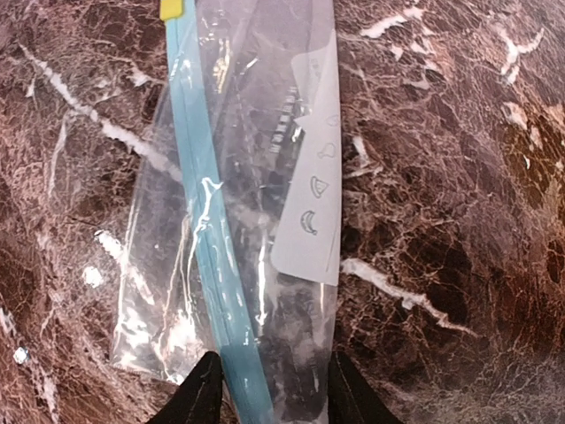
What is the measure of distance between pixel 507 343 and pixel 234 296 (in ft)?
0.38

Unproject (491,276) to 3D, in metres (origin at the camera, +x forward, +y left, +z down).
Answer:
(0.099, -0.083, 0.025)

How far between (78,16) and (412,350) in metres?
0.23

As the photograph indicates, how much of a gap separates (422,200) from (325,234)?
3.9 centimetres

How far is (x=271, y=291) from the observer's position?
0.328ft

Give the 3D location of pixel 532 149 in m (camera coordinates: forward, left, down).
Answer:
(0.104, -0.115, -0.029)

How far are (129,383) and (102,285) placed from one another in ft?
0.14

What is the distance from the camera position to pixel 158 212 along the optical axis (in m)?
0.10

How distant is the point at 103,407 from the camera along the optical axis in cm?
9.5

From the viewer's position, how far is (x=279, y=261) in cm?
10.1

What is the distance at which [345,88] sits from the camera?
10.8cm

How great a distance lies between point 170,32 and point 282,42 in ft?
0.16

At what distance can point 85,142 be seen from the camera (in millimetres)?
107

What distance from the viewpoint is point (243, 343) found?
3.79 inches

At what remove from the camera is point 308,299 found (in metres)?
0.10

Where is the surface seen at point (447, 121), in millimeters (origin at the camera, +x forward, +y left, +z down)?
(106, -66, -36)

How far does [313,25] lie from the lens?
4.26 inches
